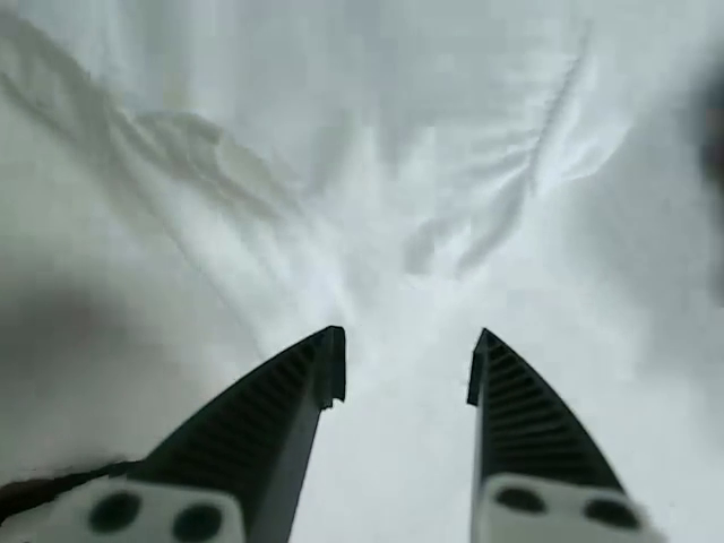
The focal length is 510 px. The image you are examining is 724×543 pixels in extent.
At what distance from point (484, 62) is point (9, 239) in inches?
7.24

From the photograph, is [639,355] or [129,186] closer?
[129,186]

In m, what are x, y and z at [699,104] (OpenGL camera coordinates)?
(0.134, 0.069, -0.210)

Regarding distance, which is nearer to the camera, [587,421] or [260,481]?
[260,481]

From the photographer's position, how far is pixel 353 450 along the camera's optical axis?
0.215 metres

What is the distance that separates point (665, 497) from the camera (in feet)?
0.806

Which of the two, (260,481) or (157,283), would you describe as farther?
(157,283)

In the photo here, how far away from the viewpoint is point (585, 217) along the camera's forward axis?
213 millimetres

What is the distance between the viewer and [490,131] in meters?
0.200

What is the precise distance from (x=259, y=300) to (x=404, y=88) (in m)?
0.097

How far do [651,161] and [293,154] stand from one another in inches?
5.76

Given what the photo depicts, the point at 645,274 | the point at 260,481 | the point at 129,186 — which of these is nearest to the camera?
the point at 260,481

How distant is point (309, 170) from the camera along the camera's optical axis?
19.2cm

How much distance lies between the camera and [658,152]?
21.2cm

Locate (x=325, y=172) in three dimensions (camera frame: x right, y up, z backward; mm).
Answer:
(-18, 38, -193)

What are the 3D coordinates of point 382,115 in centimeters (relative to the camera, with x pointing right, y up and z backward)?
(0.3, 5.9, -19.2)

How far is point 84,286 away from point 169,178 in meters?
0.051

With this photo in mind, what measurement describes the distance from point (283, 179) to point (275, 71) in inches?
1.49

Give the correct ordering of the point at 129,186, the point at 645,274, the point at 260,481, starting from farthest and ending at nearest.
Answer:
the point at 645,274
the point at 129,186
the point at 260,481

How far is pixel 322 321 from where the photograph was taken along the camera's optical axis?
8.03 inches

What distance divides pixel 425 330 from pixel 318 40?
119 millimetres

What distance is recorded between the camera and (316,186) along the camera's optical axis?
0.634 ft

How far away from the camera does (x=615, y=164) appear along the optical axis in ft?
0.689
